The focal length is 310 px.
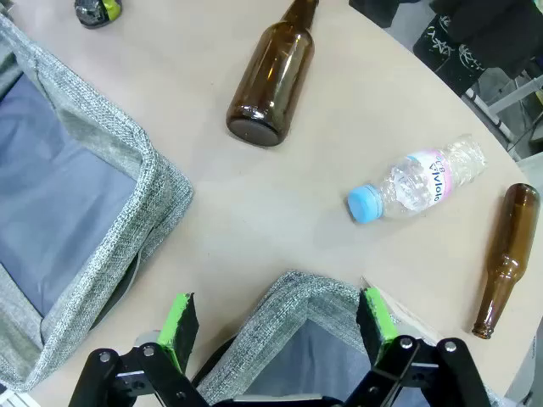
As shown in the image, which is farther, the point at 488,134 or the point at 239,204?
the point at 488,134

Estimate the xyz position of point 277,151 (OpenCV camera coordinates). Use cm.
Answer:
(0.6, -5.4, 28.1)

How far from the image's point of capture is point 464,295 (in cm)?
28.9

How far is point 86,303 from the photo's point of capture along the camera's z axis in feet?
0.521

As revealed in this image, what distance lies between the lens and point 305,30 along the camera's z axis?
0.855 feet

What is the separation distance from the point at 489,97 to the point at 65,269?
1.980m

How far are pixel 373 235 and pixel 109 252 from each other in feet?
0.754

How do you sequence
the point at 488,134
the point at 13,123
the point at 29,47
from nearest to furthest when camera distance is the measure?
1. the point at 29,47
2. the point at 13,123
3. the point at 488,134

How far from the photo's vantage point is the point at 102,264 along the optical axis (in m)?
0.151

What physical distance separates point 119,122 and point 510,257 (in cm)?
38.4

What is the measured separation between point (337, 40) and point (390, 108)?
103 millimetres

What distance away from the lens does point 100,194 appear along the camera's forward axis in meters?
0.246

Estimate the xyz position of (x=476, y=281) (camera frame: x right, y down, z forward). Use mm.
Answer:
(241, 84, 295)

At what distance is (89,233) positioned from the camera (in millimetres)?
239

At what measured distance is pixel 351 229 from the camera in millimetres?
280

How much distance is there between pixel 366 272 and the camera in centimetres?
27.6

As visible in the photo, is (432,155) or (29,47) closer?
(29,47)

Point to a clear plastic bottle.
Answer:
(416, 181)
